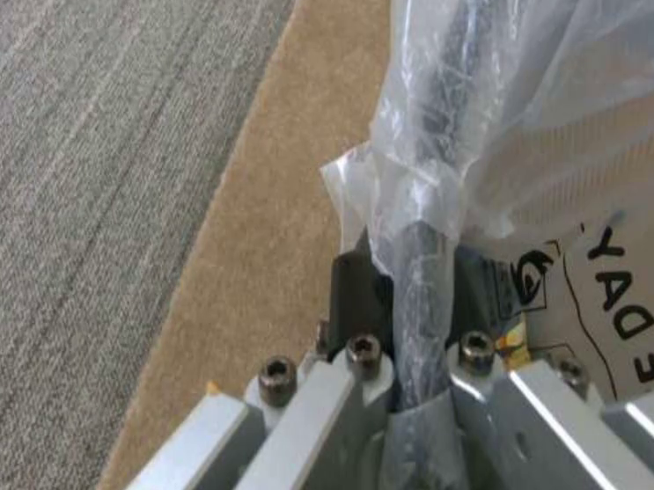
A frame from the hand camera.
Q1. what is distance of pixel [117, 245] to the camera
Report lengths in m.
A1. About 0.462m.

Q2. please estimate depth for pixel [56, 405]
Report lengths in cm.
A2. Estimated at 40.0cm.

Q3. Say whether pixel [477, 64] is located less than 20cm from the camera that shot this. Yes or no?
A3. Yes.

